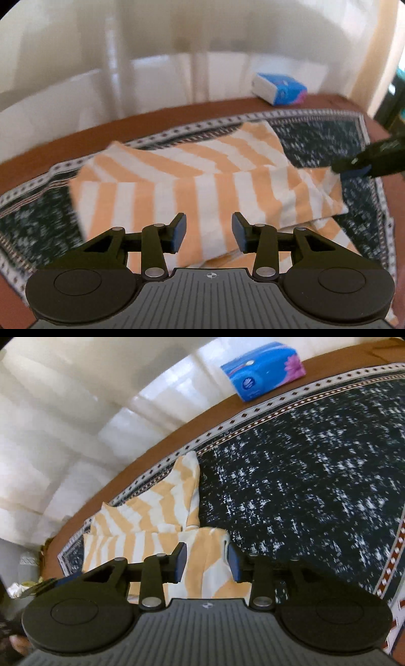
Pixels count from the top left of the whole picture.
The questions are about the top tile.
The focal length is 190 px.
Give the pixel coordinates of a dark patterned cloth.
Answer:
(38, 223)

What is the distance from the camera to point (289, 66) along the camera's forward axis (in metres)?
0.469

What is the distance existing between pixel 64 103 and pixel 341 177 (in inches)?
18.35

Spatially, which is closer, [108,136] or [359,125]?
[108,136]

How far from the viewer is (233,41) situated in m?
0.362

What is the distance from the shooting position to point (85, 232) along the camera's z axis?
0.576ft

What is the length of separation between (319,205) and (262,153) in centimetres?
12.0

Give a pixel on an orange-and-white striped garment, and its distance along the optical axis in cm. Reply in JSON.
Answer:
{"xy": [203, 182], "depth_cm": 23.1}

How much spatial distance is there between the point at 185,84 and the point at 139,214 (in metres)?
0.304

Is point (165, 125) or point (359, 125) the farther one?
point (359, 125)

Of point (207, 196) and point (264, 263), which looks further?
point (207, 196)

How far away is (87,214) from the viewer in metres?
0.192

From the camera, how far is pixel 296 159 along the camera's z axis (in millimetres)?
316

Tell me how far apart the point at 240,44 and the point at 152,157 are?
1.114 ft

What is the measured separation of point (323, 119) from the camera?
1.444 feet

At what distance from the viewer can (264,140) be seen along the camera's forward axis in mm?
309

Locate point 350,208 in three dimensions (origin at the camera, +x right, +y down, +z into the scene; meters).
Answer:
(0.243, 0.063, 0.254)

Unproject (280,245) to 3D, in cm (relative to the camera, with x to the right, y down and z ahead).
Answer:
(3.7, 3.8, 8.7)

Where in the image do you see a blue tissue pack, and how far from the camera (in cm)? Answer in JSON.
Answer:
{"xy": [280, 89], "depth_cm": 39.7}

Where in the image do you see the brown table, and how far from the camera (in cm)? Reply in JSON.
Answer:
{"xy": [76, 141], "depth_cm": 30.0}

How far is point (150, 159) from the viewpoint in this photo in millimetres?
276
